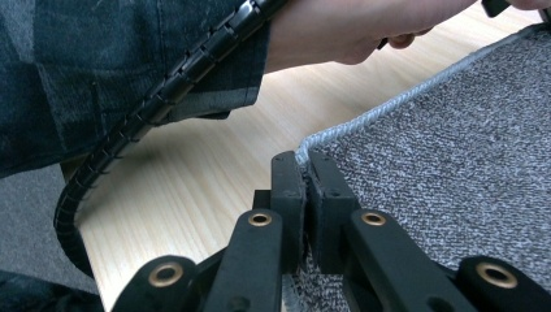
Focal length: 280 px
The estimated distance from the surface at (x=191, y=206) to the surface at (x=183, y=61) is 83 millimetres.
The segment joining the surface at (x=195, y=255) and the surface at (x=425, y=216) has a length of 130 millimetres.
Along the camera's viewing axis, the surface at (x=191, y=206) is 165 millimetres out.
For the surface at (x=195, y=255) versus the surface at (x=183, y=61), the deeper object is the surface at (x=195, y=255).
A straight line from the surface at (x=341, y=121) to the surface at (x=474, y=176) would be 93 millimetres long.
